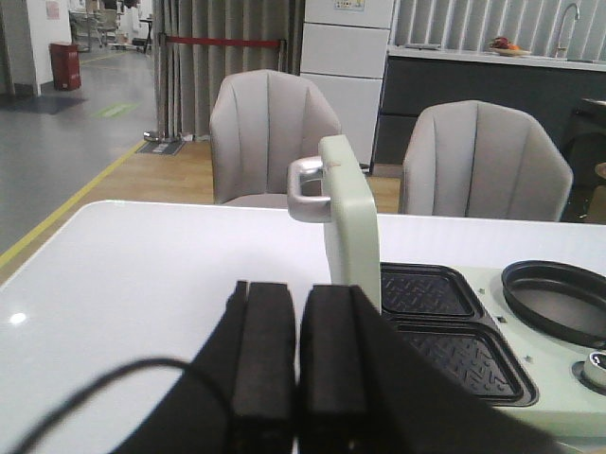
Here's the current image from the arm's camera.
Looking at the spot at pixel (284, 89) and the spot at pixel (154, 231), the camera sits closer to the spot at pixel (154, 231).
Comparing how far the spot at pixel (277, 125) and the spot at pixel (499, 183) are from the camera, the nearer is the spot at pixel (499, 183).
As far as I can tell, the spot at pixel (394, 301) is fifty-seven centimetres from the camera.
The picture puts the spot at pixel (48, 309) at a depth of fifty-nine centimetres.
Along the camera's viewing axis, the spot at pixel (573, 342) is fifty centimetres out.
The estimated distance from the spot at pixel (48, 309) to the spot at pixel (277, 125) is one hundred twenty-six centimetres.
